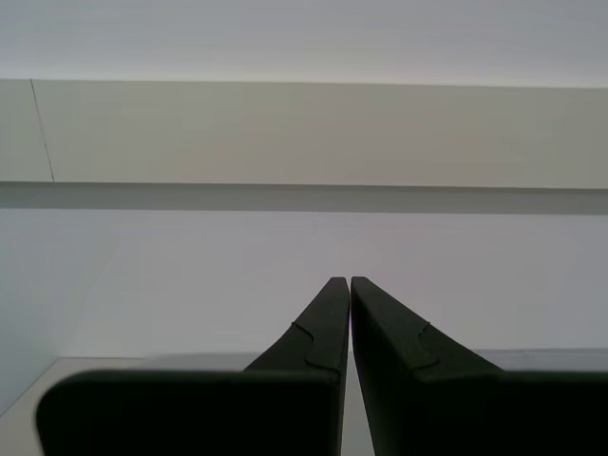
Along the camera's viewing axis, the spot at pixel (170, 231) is 490 mm out.
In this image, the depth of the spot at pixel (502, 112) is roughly 402 mm.
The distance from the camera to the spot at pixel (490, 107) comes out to 400 mm.
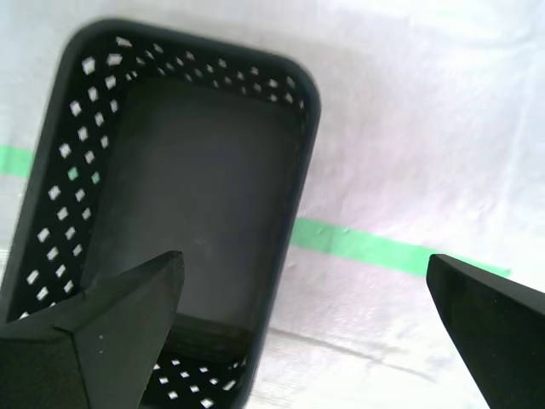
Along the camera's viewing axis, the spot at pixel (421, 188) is 218 mm out.
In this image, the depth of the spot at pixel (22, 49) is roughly 225 mm.
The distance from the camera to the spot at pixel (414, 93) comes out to 219 mm.
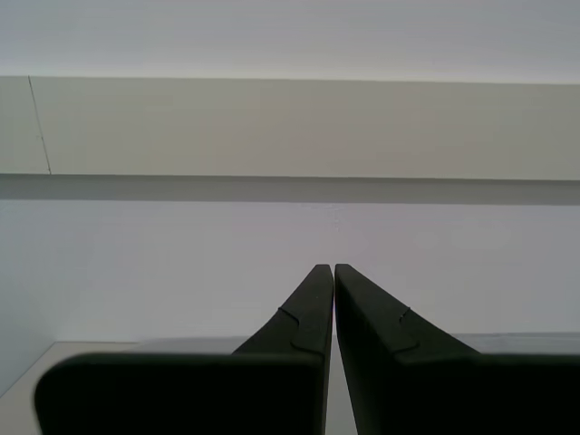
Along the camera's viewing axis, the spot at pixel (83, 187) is 471 mm out.
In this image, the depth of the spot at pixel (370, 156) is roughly 421 mm.
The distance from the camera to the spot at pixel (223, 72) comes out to 411 mm.
